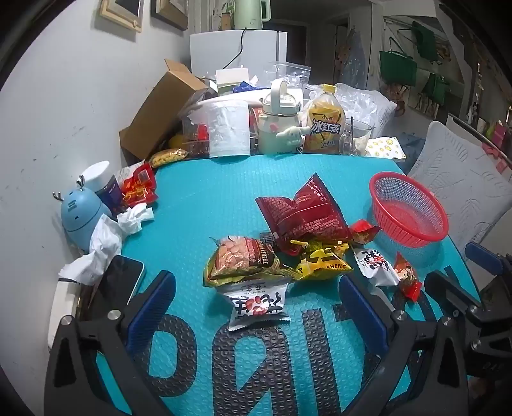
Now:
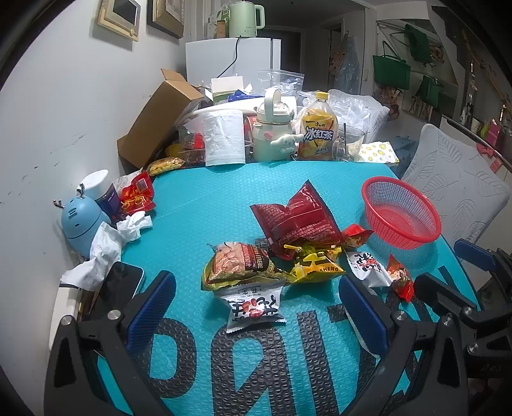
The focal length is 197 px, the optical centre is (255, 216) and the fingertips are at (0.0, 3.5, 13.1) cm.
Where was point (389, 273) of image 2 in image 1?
[396, 272]
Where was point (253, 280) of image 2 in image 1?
[257, 276]
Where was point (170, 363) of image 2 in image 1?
[169, 361]
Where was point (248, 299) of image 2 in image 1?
[252, 296]
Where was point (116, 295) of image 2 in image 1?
[116, 290]
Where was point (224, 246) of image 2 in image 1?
[227, 240]
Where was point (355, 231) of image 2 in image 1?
[363, 227]
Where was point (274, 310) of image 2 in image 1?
[278, 308]
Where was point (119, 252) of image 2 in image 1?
[120, 245]
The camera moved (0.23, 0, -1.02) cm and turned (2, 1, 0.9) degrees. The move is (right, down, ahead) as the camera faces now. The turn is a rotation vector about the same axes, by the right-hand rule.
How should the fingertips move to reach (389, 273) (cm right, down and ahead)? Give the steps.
Same point in image 1: (396, 272)
Lens distortion: too large to triangulate
Depth: about 22.2 cm
Right of the camera: about 18.9 cm
Down from the camera: about 8.0 cm
Offset = (right, down, depth) - fingertips = (18.9, 8.0, 22.2) - (0.0, 3.5, 13.1) = (18.9, 4.5, 9.1) cm
Between the fingers? no
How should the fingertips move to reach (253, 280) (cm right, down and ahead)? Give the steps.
Same point in image 1: (257, 276)
Lens distortion: small
Without the rotation = (257, 276) rotated by (-2, -1, -0.9) degrees = (255, 284)
Shift in y = 284 - 280 = 4 px, too small to triangulate
Depth: about 20.4 cm
Right of the camera: about -0.2 cm
Down from the camera: about 6.8 cm
Offset = (right, down, depth) - fingertips = (-0.2, 6.8, 20.4) - (0.0, 3.5, 13.1) = (-0.2, 3.3, 7.3) cm
Between the fingers? no
